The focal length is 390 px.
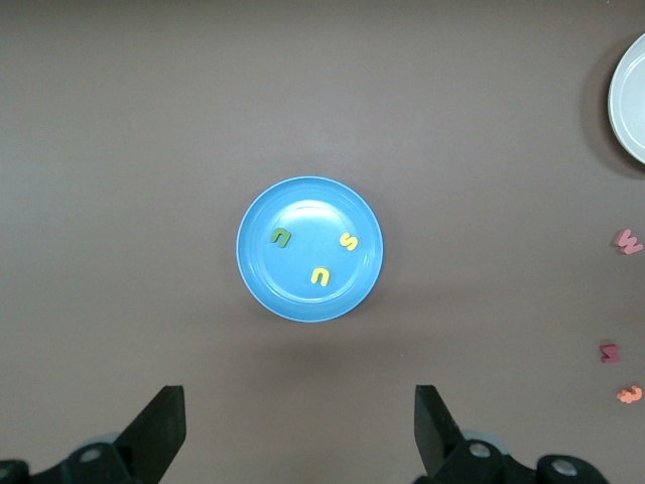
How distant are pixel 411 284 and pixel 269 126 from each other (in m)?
0.297

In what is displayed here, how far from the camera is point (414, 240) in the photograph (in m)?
0.549

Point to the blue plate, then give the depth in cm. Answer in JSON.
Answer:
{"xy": [307, 207], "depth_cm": 54.3}

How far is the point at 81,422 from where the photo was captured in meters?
0.579

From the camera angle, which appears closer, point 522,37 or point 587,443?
point 522,37

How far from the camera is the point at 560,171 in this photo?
537mm

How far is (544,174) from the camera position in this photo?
0.538 meters

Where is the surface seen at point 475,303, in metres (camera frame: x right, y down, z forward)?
(0.213, 0.080, 0.554)

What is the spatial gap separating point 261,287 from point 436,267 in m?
0.248

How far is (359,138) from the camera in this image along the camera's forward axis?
0.539 m

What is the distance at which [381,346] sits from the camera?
22.12 inches

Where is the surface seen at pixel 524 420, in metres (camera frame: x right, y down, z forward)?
(0.291, 0.256, 0.567)

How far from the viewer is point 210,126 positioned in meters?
0.541

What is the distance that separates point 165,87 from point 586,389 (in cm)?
73.7

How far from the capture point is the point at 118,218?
55.3cm

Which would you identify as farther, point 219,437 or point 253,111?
point 219,437

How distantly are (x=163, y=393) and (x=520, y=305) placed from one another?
535 millimetres
